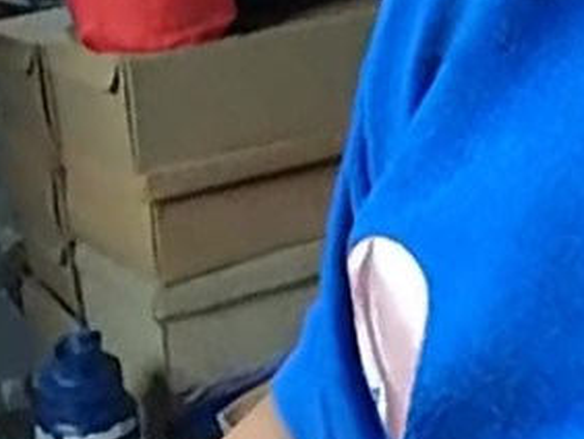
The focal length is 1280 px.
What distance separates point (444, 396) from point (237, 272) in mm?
955

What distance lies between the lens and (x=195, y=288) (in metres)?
1.143

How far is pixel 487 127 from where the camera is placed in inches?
8.65

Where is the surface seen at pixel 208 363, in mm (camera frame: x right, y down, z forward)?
(-76, 129, 1166)

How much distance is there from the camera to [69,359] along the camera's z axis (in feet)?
3.454

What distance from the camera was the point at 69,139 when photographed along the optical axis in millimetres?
1217

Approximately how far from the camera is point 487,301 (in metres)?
0.203

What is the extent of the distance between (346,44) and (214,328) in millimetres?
292

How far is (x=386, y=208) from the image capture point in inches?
9.03

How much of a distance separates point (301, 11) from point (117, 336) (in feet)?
1.141

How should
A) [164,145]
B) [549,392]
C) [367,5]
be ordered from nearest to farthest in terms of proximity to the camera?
[549,392], [164,145], [367,5]

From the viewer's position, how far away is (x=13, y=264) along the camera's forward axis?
1.593 m

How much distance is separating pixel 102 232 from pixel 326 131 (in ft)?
0.766

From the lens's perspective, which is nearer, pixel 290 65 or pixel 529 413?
pixel 529 413

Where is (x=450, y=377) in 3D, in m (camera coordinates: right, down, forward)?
(0.024, 0.024, 0.204)

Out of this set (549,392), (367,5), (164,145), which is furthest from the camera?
(367,5)

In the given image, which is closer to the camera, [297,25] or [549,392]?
[549,392]

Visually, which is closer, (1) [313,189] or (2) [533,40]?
(2) [533,40]

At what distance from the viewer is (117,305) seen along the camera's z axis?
120.5 centimetres

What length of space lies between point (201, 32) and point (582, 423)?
37.16 inches

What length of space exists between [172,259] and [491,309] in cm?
93.1

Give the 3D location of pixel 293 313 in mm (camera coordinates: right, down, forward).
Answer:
(1, 85, 1183)

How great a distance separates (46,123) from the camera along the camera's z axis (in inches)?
49.26
